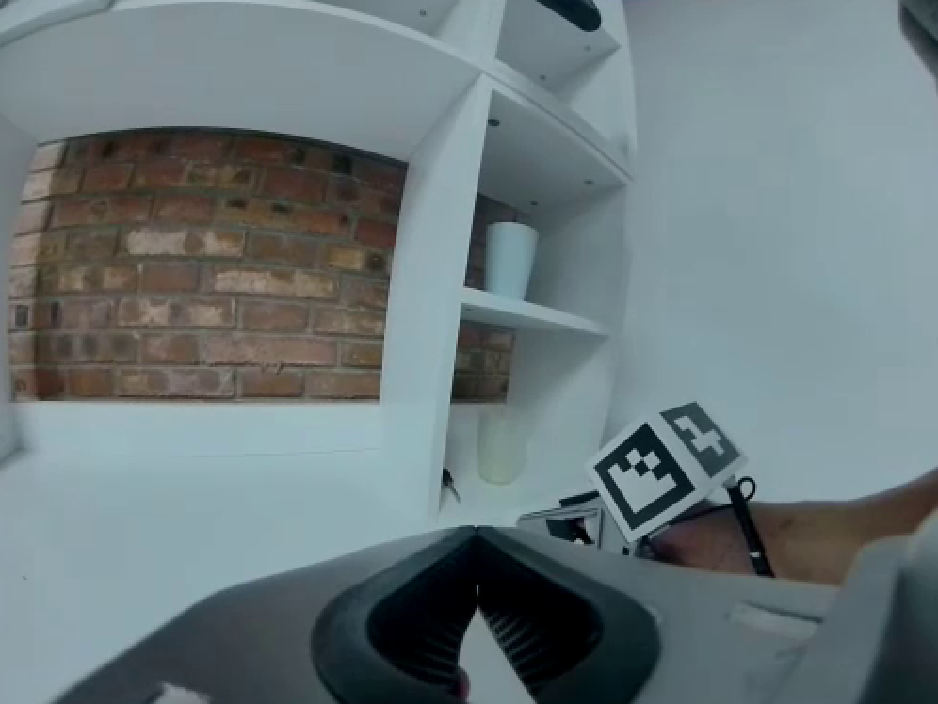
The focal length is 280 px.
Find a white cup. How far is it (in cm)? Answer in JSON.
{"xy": [511, 262], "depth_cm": 38.3}
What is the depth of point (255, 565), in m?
0.19
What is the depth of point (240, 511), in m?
0.25
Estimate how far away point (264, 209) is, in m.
0.36
